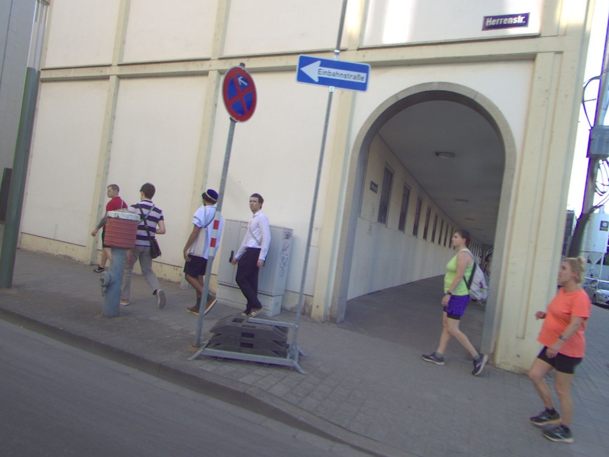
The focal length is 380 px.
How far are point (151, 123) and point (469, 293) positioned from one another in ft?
22.7

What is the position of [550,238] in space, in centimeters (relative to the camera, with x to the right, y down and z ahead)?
(321, 12, 477)

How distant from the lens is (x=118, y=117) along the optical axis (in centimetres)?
847

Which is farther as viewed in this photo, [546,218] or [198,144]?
[198,144]

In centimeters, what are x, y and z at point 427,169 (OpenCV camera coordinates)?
(380, -175, 1151)

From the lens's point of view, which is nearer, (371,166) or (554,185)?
(554,185)

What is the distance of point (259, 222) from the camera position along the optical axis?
565 centimetres

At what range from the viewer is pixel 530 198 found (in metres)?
4.92

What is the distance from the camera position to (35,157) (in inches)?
375

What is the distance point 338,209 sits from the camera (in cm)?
610

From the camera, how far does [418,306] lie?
8.89 meters

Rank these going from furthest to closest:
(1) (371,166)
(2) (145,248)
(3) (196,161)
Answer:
(1) (371,166) > (3) (196,161) > (2) (145,248)

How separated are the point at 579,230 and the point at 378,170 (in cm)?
489

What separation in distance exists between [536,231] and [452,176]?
7.50m

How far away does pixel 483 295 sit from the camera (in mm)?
4566

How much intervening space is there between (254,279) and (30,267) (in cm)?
511

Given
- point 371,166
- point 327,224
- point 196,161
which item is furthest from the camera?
point 371,166

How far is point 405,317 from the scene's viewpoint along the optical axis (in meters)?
7.40

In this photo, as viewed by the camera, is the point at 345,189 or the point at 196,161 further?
the point at 196,161

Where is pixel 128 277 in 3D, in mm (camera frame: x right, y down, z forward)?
(-2622, 705, 5665)

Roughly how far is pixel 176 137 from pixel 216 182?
4.47 feet

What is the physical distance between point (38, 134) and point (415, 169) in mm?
10318

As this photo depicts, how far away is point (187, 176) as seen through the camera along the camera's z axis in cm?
756
